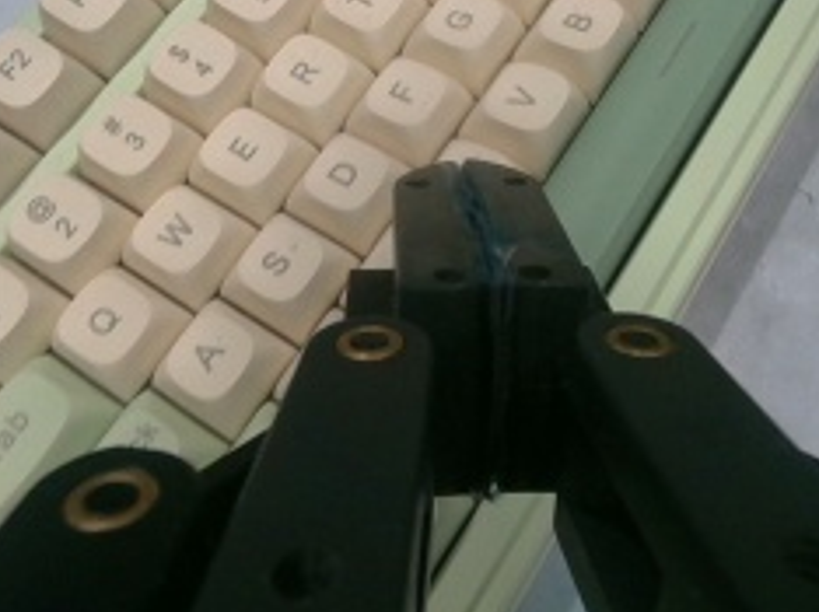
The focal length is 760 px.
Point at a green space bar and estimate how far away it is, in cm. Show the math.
Pixel: (624, 159)
Edges: (651, 24), (733, 77)
Apparent size = √((733 - 651)² + (77 - 24)²) = 98 px
True size ≈ 1.7 cm
Distance = focal length × true size / apparent size = 760 × 1.7 / 98 = 13.2 cm
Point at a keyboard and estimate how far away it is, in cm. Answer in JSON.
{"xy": [323, 22], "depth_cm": 14.4}
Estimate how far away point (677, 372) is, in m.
0.07
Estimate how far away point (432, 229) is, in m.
0.09
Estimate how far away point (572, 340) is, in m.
0.08
